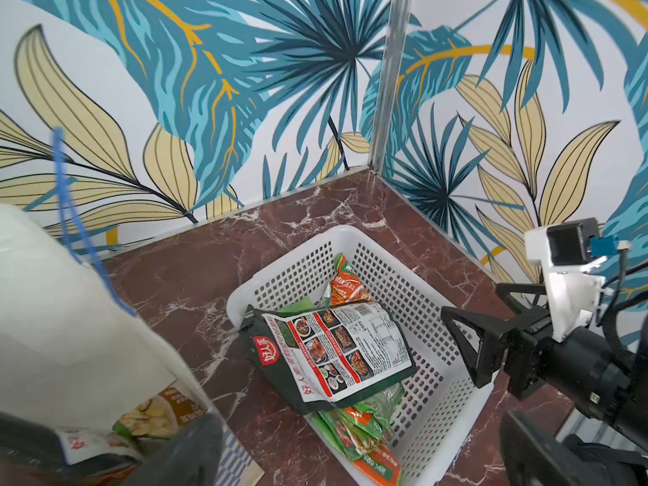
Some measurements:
After turning the image a quarter turn counterclockwise, would the red logo at pixel column 266, row 349 sit above or below the orange-edged packet at pixel column 376, row 463?
below
After trading the spots of the orange-edged packet at pixel column 376, row 463 and the red logo at pixel column 266, row 349, which way would the red logo at pixel column 266, row 349 have moved in the picture, left or right?
right
